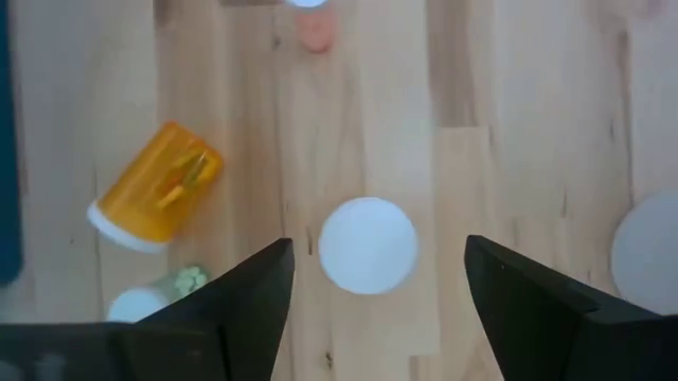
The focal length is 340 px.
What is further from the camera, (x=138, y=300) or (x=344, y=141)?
(x=344, y=141)

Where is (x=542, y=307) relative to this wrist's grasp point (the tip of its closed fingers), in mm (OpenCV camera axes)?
(30, 5, -42)

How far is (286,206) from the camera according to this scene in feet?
0.72

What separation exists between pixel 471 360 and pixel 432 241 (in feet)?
0.28

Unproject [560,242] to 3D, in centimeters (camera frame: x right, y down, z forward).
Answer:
(14.6, 3.4, 22.6)

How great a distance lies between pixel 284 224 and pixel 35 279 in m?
0.16

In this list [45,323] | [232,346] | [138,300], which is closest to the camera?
[232,346]

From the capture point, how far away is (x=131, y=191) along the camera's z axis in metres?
0.18

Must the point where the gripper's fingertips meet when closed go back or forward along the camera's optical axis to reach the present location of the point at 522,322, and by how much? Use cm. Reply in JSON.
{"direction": "back", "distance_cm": 3.5}

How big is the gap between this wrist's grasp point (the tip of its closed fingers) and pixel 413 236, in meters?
0.05

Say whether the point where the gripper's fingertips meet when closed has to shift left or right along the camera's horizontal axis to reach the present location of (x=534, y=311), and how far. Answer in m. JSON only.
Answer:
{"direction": "right", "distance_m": 0.030}

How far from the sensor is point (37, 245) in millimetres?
217

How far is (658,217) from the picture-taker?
21.0 centimetres

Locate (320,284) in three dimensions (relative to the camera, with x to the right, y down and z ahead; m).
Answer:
(-0.014, 0.060, 0.222)

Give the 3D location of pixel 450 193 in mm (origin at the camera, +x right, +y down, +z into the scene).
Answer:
(71, 1, 223)

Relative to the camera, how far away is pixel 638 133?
0.740 ft

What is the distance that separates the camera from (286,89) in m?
0.22

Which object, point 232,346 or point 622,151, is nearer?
point 232,346

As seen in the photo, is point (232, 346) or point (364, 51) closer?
point (232, 346)

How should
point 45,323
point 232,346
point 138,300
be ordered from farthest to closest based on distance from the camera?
point 45,323 > point 138,300 > point 232,346

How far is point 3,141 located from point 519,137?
1.074ft

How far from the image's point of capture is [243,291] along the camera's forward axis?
69mm

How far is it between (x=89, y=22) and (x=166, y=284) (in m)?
0.17

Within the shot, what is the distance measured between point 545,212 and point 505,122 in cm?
6.5

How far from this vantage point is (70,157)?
0.711 ft

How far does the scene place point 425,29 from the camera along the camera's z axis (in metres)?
0.22
